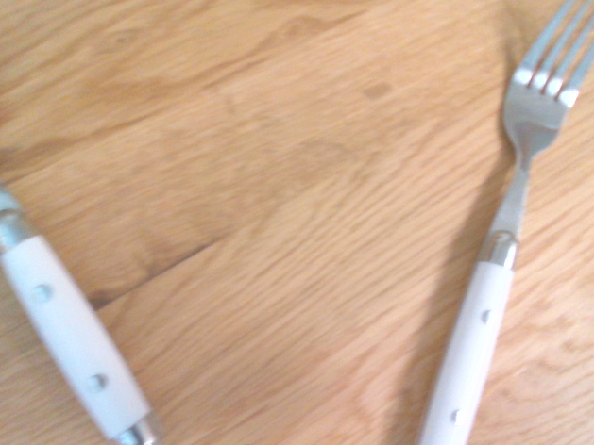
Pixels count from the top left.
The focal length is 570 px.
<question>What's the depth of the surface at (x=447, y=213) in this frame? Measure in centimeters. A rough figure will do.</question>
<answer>22 cm.</answer>
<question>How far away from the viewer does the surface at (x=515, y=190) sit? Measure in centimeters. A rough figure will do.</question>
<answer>22 cm.</answer>
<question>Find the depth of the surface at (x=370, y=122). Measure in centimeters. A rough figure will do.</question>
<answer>22 cm.</answer>
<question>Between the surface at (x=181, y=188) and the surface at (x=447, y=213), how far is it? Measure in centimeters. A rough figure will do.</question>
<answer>10 cm.</answer>
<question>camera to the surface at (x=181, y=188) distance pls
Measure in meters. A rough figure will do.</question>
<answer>0.20 m.</answer>
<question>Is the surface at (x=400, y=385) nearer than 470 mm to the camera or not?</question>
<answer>Yes.</answer>
